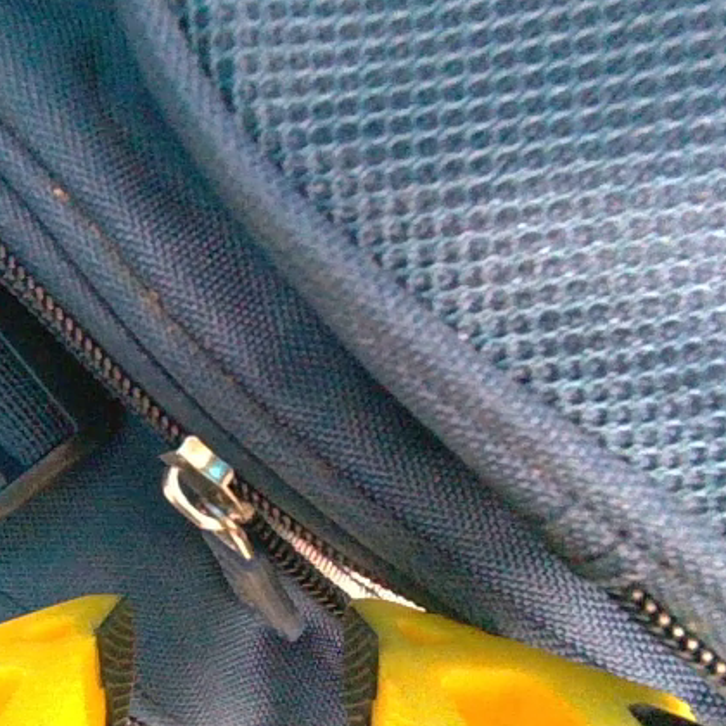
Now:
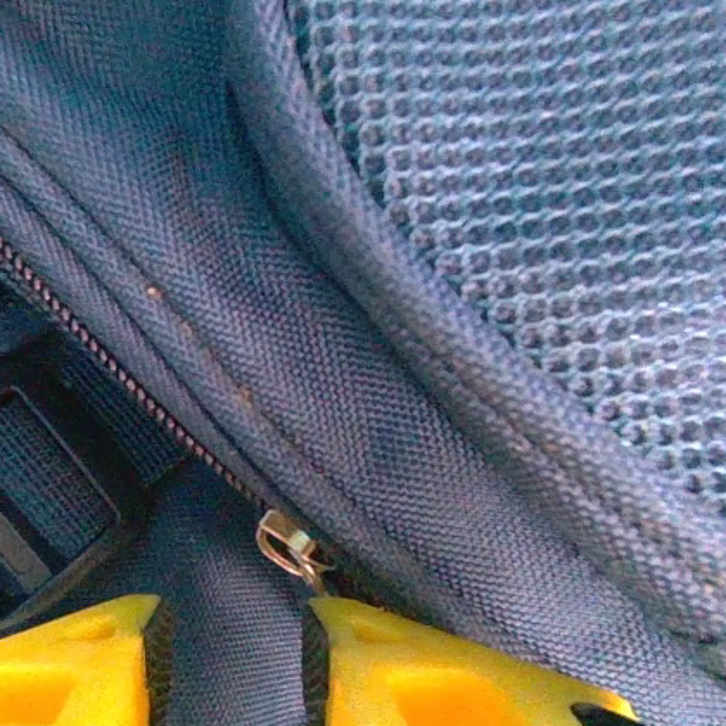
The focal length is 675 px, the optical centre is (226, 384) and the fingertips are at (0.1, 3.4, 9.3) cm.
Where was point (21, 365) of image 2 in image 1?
out of view
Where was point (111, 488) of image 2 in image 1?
[66, 398]
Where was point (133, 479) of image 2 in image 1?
[94, 389]
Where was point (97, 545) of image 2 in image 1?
[55, 455]
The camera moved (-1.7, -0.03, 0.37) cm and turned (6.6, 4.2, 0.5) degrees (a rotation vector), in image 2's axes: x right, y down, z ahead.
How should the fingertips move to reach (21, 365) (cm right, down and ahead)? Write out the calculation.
Same point in image 1: out of view, so can't triangulate
Estimated depth: about 10.0 cm
Right of the camera = (x - centre x) * depth / focal length = (21 - 226) * 10.0 / 675 = -3.0 cm
Down from the camera = (y - centre y) * depth / focal length = (365 - 384) * 10.0 / 675 = -0.3 cm
Offset = (right, down, depth) - fingertips = (-3.0, -0.3, 10.0) - (0.1, 3.4, 9.3) = (-3.1, -3.7, 0.7) cm
If I closed now, would that point be between the fingertips? no
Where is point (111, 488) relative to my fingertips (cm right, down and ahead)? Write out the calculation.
Same point in image 1: (66, 398)
Lens distortion: small
Corrected for the turn = (66, 398) rotated by (-6.6, -4.2, -0.5) degrees = (11, 479)
Shift in x = 11 - 111 = -100 px
Pixels from centre = 11 - 226 = -215 px
Depth = (focal length * move right - pixels from centre * move ahead) / shift = (675 * (-1.7) - (-215) * 0.37) / (-100) = (-1147.5 - (-79.55)) / (-100) = -1067.95 / (-100) = 10.7 cm
Right of the camera = (x - centre x) * depth / focal length = (111 - 226) * 10.7 / 675 = -1.8 cm
Down from the camera = (y - centre y) * depth / focal length = (488 - 384) * 10.7 / 675 = 1.6 cm
Offset = (right, down, depth) - fingertips = (-1.8, 1.6, 10.7) - (0.1, 3.4, 9.3) = (-1.9, -1.8, 1.4) cm
If I closed now, would that point be between the fingertips? no
